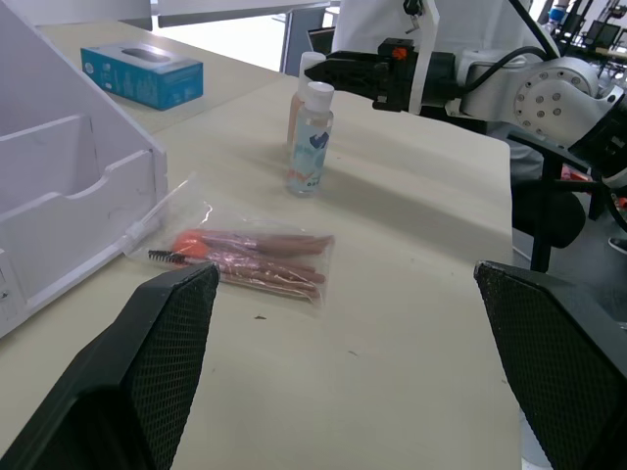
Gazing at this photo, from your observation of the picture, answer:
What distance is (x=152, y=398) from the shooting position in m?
0.063

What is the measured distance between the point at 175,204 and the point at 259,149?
14.8 centimetres

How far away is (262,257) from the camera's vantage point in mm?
291

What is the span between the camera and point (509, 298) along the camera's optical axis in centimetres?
8.6

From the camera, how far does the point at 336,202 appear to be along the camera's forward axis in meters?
0.377

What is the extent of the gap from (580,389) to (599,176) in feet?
1.130

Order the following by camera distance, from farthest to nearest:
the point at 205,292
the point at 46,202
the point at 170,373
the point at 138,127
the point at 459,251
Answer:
the point at 459,251, the point at 138,127, the point at 46,202, the point at 205,292, the point at 170,373

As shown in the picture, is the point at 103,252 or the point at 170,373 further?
the point at 103,252

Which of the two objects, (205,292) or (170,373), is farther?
(205,292)

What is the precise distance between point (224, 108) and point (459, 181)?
1.071 feet

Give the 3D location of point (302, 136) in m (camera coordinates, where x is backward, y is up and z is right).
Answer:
(-0.337, 0.087, -0.008)

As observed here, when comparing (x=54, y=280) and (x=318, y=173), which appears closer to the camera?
(x=54, y=280)

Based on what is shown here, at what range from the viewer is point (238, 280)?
0.884ft

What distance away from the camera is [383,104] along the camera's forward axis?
1.176 feet

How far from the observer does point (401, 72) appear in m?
0.334

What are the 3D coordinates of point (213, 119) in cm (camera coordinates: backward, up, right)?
(-49.6, 15.1, -12.7)

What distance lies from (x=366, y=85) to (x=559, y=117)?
16.2cm

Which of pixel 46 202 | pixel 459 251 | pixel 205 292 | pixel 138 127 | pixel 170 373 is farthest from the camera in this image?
pixel 459 251

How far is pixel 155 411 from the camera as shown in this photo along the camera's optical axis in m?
0.064

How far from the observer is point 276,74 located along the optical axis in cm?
70.7

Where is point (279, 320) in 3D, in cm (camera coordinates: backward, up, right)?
(-24.8, -5.4, -2.0)

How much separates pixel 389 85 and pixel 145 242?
0.802 ft

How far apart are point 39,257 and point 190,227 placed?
0.118 m
